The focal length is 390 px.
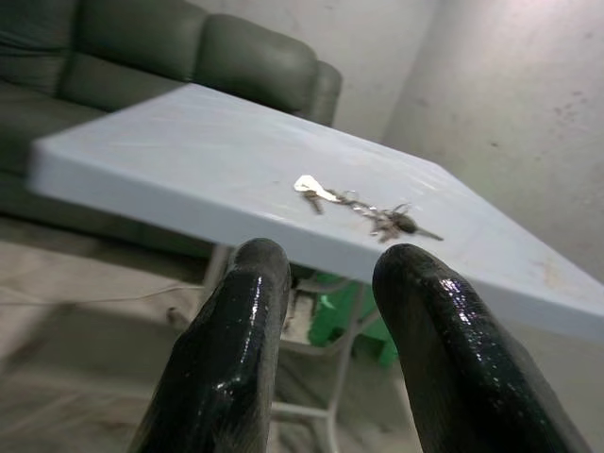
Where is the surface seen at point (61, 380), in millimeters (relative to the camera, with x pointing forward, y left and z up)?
(891, 577, -361)

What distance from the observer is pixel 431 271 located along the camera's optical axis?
0.082 m

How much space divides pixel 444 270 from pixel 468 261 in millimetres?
405

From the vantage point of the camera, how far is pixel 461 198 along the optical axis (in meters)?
0.800

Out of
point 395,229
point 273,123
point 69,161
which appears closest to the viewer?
point 69,161

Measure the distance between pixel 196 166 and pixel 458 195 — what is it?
0.592 metres

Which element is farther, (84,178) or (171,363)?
(84,178)

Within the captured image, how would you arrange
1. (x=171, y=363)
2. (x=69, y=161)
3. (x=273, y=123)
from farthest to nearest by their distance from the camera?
(x=273, y=123), (x=69, y=161), (x=171, y=363)

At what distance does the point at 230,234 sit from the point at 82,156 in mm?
149

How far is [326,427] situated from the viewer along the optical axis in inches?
35.43

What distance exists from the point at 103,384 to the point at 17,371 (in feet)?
0.612

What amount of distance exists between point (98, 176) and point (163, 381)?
1.098 ft

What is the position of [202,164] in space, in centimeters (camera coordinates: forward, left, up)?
(43.6, 12.0, 7.0)

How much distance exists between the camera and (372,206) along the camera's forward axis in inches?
20.17

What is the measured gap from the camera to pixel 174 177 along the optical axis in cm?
37.1

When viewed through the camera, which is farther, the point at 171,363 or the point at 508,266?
the point at 508,266

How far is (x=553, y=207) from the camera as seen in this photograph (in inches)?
38.92

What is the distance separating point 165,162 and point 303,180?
17.3cm

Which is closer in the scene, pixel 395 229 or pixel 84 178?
pixel 84 178

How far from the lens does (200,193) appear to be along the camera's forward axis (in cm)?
36.1

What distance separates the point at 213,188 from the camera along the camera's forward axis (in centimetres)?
38.3

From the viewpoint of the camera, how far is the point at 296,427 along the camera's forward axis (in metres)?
0.994

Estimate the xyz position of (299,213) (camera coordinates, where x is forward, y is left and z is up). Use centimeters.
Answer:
(40.0, 0.9, 1.3)
